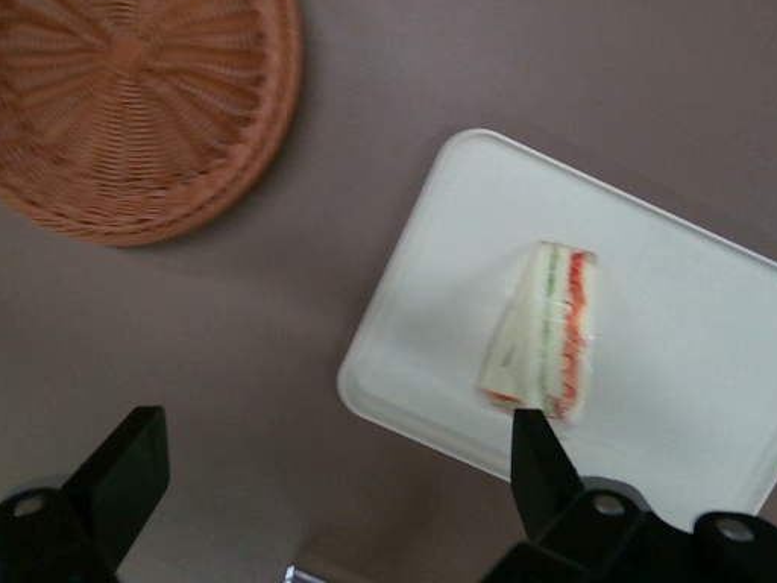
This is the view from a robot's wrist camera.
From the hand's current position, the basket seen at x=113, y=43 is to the left.
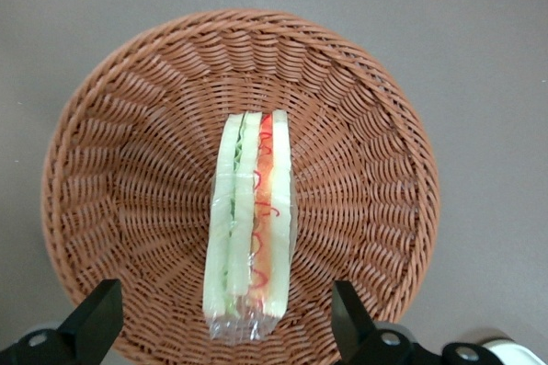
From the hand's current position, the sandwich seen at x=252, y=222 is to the right.
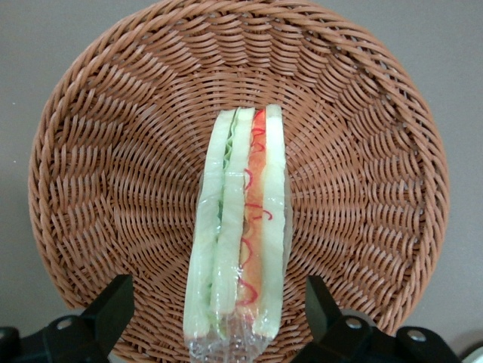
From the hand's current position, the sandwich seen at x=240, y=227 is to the right.
